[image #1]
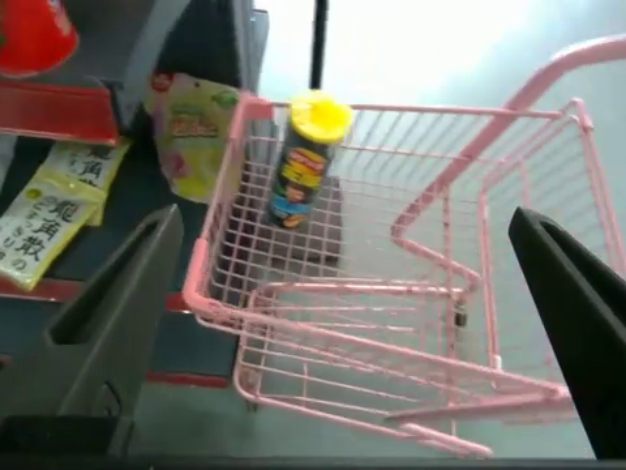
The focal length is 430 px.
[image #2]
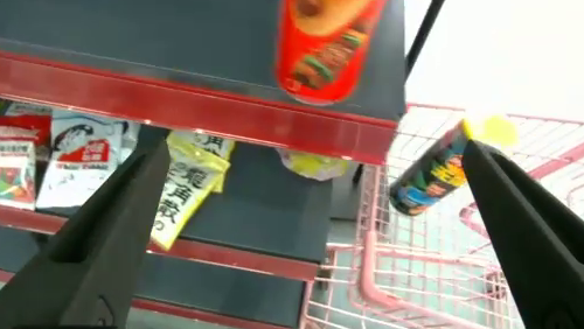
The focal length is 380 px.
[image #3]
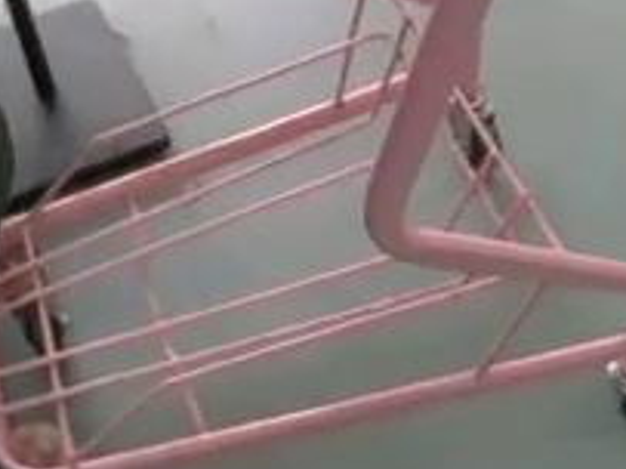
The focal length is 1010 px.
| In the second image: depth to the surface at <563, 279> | 8 cm |
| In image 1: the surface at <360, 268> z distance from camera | 128 cm |
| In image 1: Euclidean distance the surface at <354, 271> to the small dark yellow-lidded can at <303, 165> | 82 cm |
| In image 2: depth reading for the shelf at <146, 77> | 29 cm |
